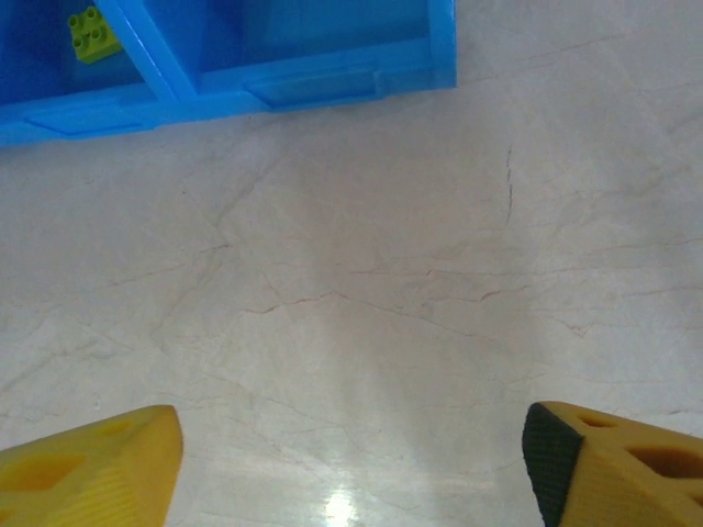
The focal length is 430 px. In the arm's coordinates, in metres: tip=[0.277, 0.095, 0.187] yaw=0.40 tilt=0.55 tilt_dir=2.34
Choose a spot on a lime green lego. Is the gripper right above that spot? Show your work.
Lime green lego: pixel (93, 41)
Spot straight below the gripper: (415, 336)
Gap right in the picture ~ -0.223 m
Gap up in the picture ~ 0.210 m
Picture right, in the arm's axes = (cos(yaw), sin(yaw)) = (cos(0.40), sin(0.40)) = (0.921, 0.389)
Picture up, in the arm's axes = (-sin(yaw), cos(yaw)) = (-0.389, 0.921)
Move = gap right * picture right + gap up * picture up = -0.223 * (0.921, 0.389) + 0.210 * (-0.389, 0.921) = (-0.287, 0.107) m
Goal = tip + move = (0.277, 0.095) + (-0.287, 0.107) = (-0.010, 0.202) m
Length of the move = sqrt((-0.287)**2 + 0.107**2) = 0.306 m
Lined up (within 0.02 m)? 0.306 >= 0.02, so no
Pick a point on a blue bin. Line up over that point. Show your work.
Blue bin: pixel (199, 59)
Spot straight below the gripper: (415, 336)
Gap right in the picture ~ -0.120 m
Gap up in the picture ~ 0.168 m
Picture right, in the arm's axes = (cos(yaw), sin(yaw)) = (cos(0.40), sin(0.40)) = (0.921, 0.389)
Picture up, in the arm's axes = (-sin(yaw), cos(yaw)) = (-0.389, 0.921)
Move = gap right * picture right + gap up * picture up = -0.120 * (0.921, 0.389) + 0.168 * (-0.389, 0.921) = (-0.176, 0.108) m
Goal = tip + move = (0.277, 0.095) + (-0.176, 0.108) = (0.101, 0.203) m
Length of the move = sqrt((-0.176)**2 + 0.108**2) = 0.206 m
Lined up before the move (within 0.02 m)? 0.206 >= 0.02, so no
